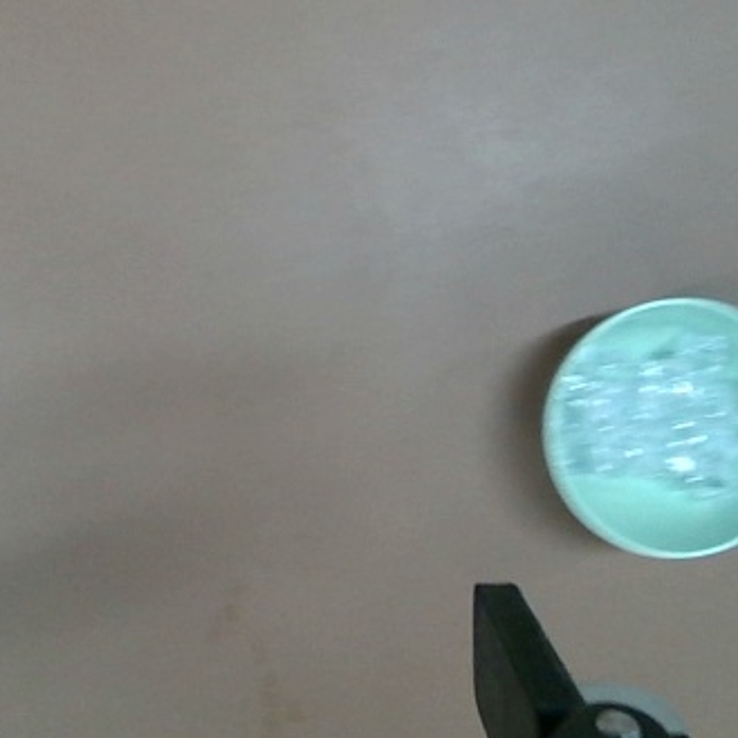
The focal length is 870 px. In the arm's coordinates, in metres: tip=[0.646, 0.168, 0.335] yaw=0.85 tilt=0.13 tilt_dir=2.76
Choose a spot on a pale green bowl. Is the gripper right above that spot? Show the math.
Pale green bowl: at (642, 517)
Where the gripper would land: (277, 391)
Offset right in the picture: about 0.197 m
Offset up in the picture: about -0.067 m
Picture right, in the arm's axes = (cos(yaw), sin(yaw)) = (cos(0.85), sin(0.85)) = (0.660, 0.751)
Picture up, in the arm's axes = (-sin(yaw), cos(yaw)) = (-0.751, 0.660)
Move = offset right * picture right + offset up * picture up = 0.197 * (0.660, 0.751) + (-0.067) * (-0.751, 0.660) = (0.180, 0.104) m
New position = tip + move = (0.646, 0.168) + (0.180, 0.104) = (0.826, 0.272) m
Distance to move = sqrt(0.180^2 + 0.104^2) = 0.208 m
Lined up (within 0.02 m)? 0.208 >= 0.02, so no
